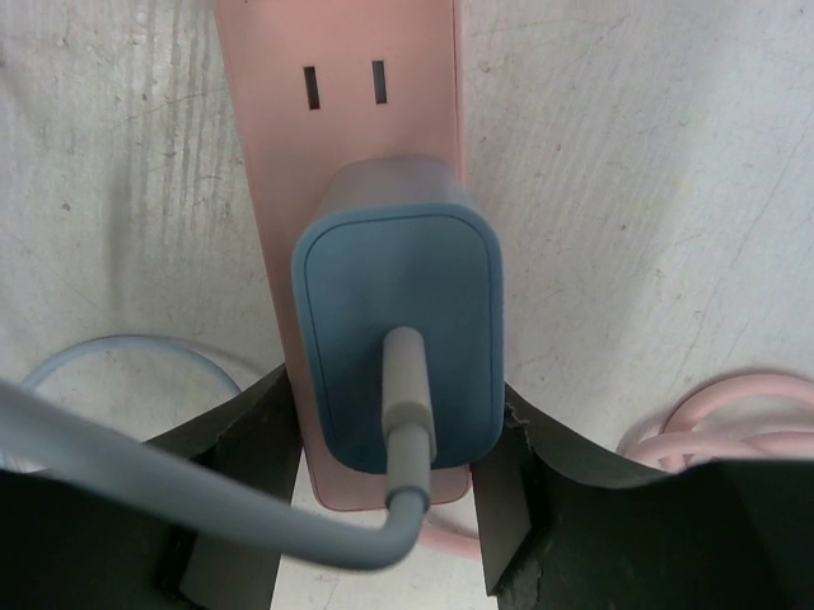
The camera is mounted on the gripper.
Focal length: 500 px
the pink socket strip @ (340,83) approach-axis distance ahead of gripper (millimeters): 13
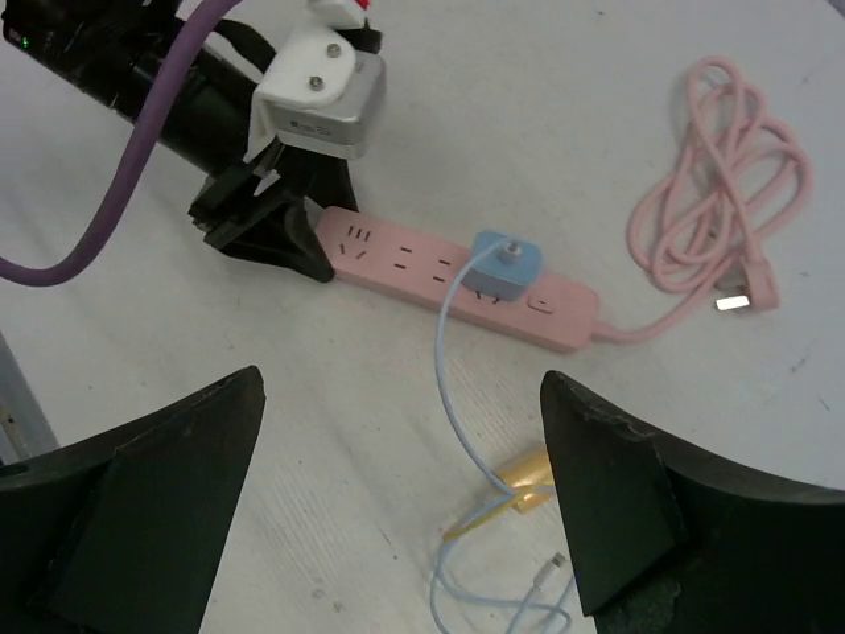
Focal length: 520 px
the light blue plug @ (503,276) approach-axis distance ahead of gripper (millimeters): 142
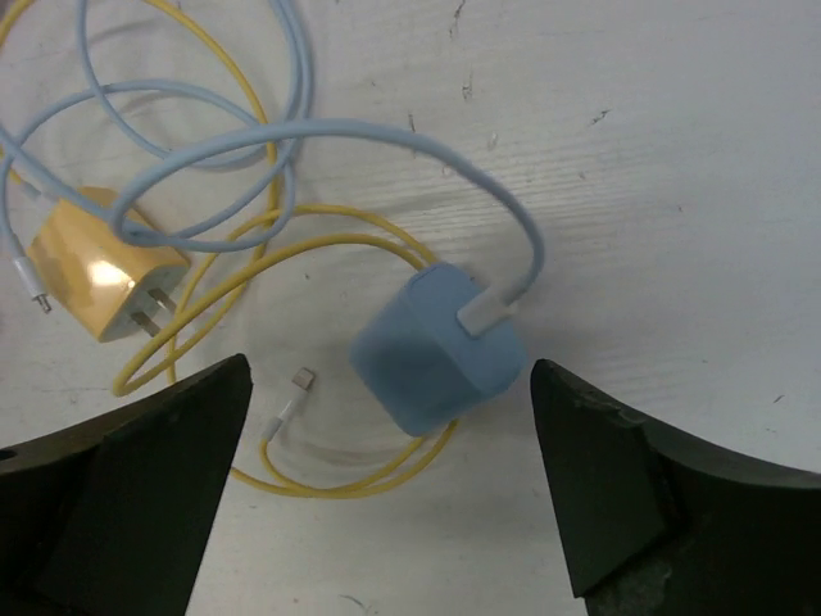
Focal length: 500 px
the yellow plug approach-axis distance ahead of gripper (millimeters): 38
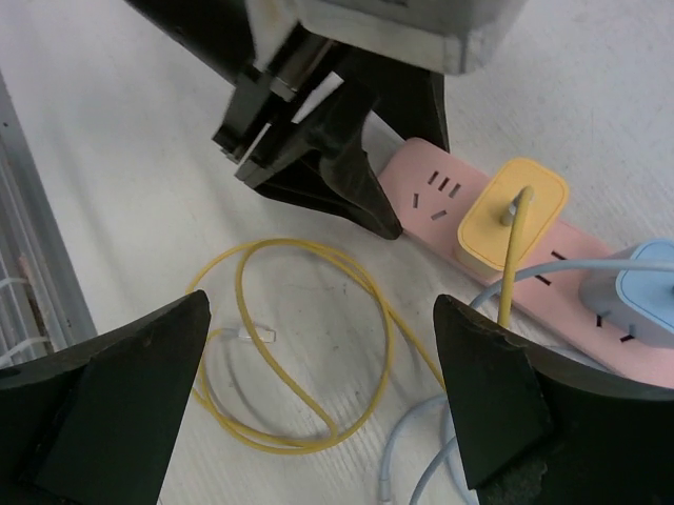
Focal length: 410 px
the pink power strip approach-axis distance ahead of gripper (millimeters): 76
